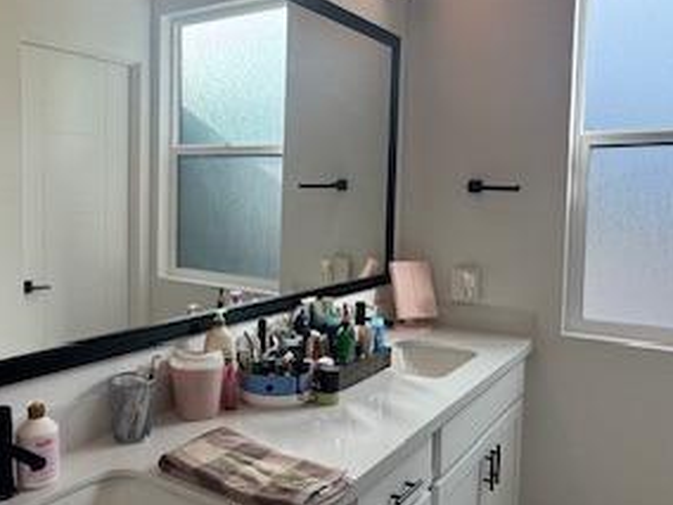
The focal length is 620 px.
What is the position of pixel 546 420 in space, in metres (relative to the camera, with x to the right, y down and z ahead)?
(0.74, 0.61, 2.32)

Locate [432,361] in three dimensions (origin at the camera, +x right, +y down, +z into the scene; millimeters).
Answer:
(318, 378, 2189)

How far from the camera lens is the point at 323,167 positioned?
209 cm

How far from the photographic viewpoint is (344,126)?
2190 millimetres

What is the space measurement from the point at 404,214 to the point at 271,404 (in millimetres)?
1219

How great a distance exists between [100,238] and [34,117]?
11.6 inches

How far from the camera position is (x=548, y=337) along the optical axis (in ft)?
7.51

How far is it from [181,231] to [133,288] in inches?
9.0

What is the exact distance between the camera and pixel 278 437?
1322 mm

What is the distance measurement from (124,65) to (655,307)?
6.13 feet

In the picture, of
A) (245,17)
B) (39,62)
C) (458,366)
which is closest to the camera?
(39,62)

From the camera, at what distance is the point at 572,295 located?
2.29m

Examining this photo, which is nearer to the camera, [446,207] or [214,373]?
[214,373]

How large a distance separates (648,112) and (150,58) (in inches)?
65.1

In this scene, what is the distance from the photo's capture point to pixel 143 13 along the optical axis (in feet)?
4.47

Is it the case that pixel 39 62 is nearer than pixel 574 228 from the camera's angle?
Yes

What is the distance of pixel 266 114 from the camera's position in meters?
1.85

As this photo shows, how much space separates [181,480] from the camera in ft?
3.58

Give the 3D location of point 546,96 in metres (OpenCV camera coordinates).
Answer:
(0.72, -0.55, 2.23)

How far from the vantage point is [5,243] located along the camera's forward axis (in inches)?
44.1

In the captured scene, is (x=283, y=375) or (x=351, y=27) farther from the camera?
(x=351, y=27)

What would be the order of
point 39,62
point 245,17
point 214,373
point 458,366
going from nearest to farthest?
point 39,62, point 214,373, point 245,17, point 458,366

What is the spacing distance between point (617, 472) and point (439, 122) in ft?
4.58
